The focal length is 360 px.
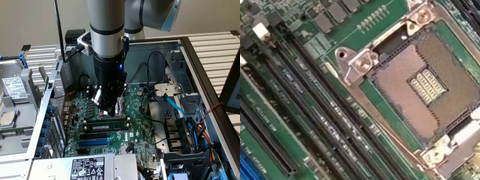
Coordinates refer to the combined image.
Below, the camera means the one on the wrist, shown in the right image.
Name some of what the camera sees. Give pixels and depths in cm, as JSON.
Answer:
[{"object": "slot rows", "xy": [332, 118], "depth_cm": 22.0}, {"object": "open CPU socket", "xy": [424, 76], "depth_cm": 23.1}]

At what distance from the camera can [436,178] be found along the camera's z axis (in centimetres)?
23.3

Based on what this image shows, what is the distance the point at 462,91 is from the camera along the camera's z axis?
9.13 inches

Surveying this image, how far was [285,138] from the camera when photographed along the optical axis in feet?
0.725

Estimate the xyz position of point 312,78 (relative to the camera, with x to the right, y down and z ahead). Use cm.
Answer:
(-2.9, -0.7, 22.1)

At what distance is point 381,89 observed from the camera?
0.225 meters

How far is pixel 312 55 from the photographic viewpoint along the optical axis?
0.221 metres

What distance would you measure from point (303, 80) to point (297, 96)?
1.1 cm

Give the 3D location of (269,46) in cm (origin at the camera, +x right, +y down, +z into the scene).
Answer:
(-5.5, -2.6, 21.2)

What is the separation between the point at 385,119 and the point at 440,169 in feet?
0.137

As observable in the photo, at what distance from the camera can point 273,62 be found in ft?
0.713

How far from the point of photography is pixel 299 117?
0.725 ft

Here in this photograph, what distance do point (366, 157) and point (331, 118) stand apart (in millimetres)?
32

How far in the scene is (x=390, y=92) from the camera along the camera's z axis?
22.6 cm

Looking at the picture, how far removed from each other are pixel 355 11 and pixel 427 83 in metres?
0.063
